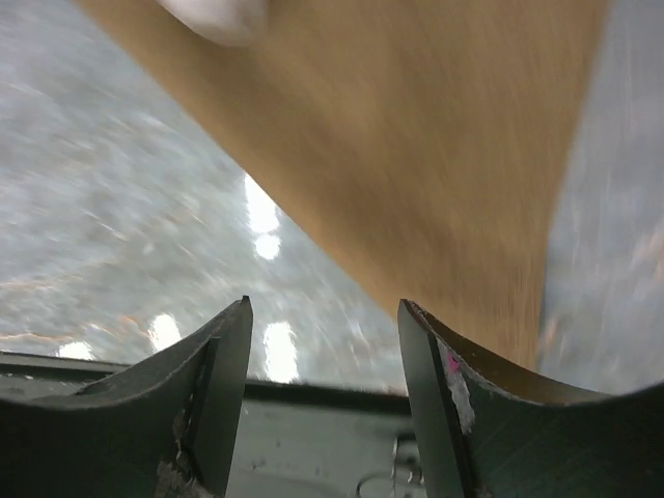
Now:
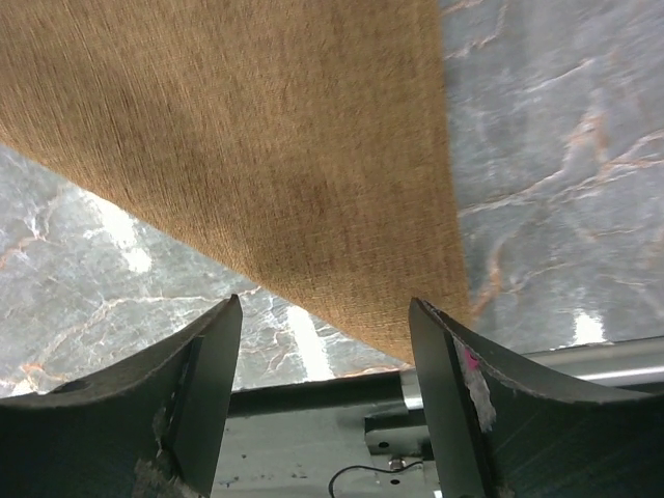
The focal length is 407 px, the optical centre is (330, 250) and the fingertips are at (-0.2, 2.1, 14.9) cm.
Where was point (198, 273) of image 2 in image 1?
[312, 274]
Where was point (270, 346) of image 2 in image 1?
[345, 351]
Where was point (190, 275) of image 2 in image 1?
[304, 274]
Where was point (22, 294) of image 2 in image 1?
[155, 257]
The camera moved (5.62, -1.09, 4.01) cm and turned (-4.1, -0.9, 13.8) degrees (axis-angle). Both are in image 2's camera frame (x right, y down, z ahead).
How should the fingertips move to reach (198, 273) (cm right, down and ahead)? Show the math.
In image 1: (312, 274)
Lens distortion: small
Corrected for the turn = (312, 274) rotated by (4.1, 0.9, -13.8) degrees = (321, 248)
Disparity in x = 321 - 198 = 123 px
Pixels from centre = 321 - 330 = -9 px
Depth = (focal length · move right - pixels from centre · move ahead) / disparity = (407 · 5.62 - (-9) · 4.01) / 123 = (2287.34 - (-36.09)) / 123 = 2323.43 / 123 = 18.9 cm
Right of the camera = (x - centre x) · depth / focal length = (198 - 330) · 18.9 / 407 = -6.1 cm
Down from the camera = (y - centre y) · depth / focal length = (273 - 250) · 18.9 / 407 = 1.1 cm
Offset = (right, down, depth) - fingertips = (-6.1, 1.1, 18.9) - (-0.2, 2.1, 14.9) = (-5.9, -1.0, 4.0) cm
Would the fingertips close on that exact spot? no
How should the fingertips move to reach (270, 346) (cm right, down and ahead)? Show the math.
In image 1: (345, 351)
Lens distortion: small
Corrected for the turn = (345, 351) rotated by (4.1, 0.9, -13.8) degrees = (371, 314)
Disparity in x = 371 - 270 = 101 px
Pixels from centre = 371 - 330 = 41 px
Depth = (focal length · move right - pixels from centre · move ahead) / disparity = (407 · 5.62 - 41 · 4.01) / 101 = (2287.34 - 164.41) / 101 = 2122.93 / 101 = 21.0 cm
Right of the camera = (x - centre x) · depth / focal length = (270 - 330) · 21.0 / 407 = -3.1 cm
Down from the camera = (y - centre y) · depth / focal length = (346 - 250) · 21.0 / 407 = 5.0 cm
Offset = (right, down, depth) - fingertips = (-3.1, 5.0, 21.0) - (-0.2, 2.1, 14.9) = (-2.9, 2.9, 6.1) cm
Would the fingertips close on that exact spot? no
